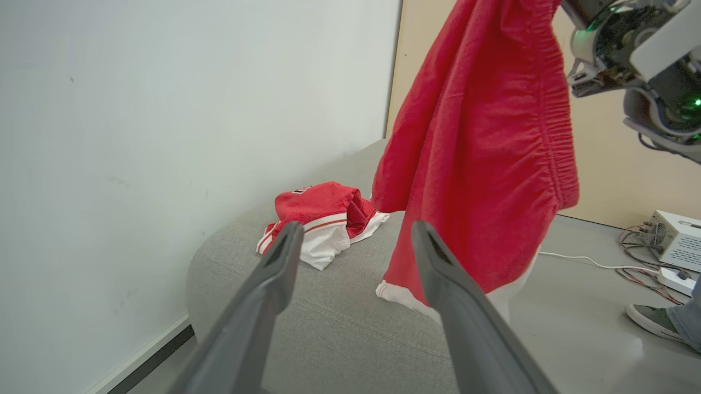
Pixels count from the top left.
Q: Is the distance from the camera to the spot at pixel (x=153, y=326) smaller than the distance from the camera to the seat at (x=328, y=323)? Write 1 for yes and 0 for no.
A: 0
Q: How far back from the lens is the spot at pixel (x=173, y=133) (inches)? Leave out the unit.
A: 20.3
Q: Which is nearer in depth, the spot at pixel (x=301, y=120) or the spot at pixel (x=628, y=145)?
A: spot at pixel (x=301, y=120)
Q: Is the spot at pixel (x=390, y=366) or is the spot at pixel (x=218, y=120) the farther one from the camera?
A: spot at pixel (x=218, y=120)
